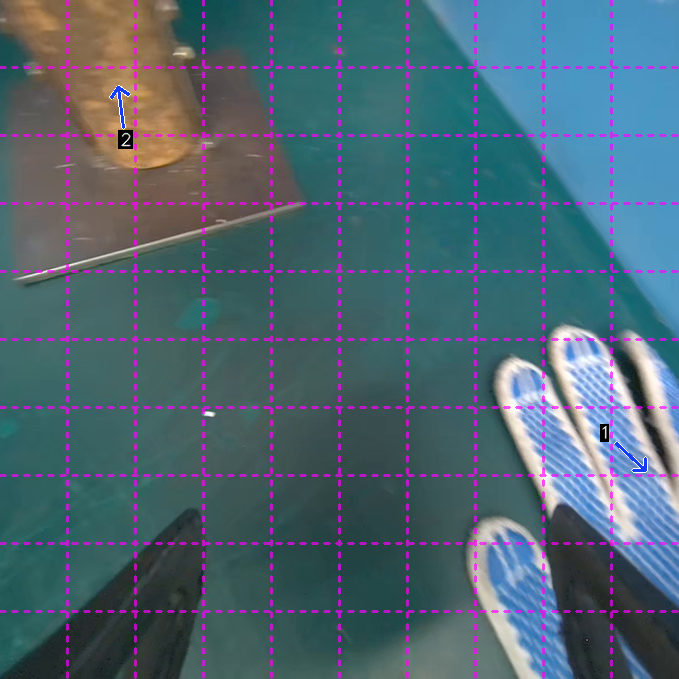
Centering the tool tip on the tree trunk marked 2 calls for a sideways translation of 122 mm left.
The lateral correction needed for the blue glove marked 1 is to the right.
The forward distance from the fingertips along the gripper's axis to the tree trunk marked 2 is 152 mm.
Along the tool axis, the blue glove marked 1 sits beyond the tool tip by 72 mm.
